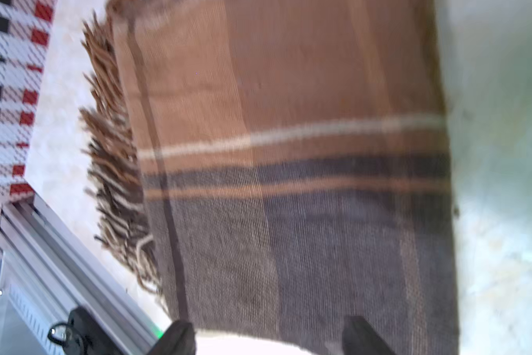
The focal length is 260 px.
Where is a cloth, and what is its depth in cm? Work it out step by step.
Pixel: (277, 57)
Edges: (142, 187), (449, 156)
Apparent size = √((449 - 142)² + (187 - 156)²) = 309 px
Real size ≈ 21.2 cm
Distance = focal length × real size / apparent size = 260 × 21.2 / 309 = 17.8 cm
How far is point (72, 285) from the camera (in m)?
0.350
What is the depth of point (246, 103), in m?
0.174
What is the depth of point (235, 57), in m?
0.174
